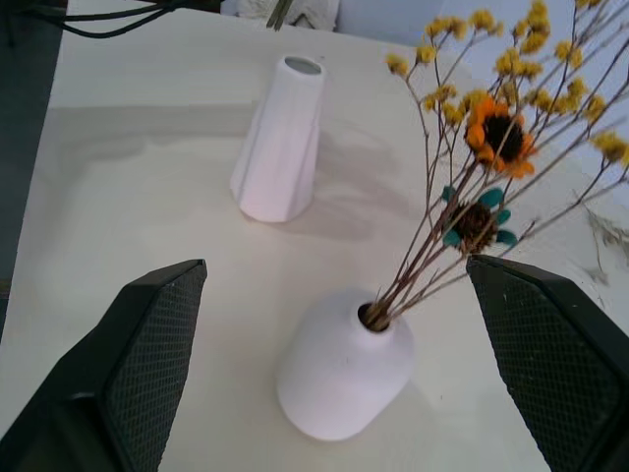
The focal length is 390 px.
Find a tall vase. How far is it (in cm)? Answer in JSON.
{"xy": [280, 139], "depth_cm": 32.4}
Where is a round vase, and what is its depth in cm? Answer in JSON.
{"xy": [344, 380], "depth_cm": 20.8}
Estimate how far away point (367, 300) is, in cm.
22.0
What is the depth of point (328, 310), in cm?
22.2
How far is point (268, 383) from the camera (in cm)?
26.4
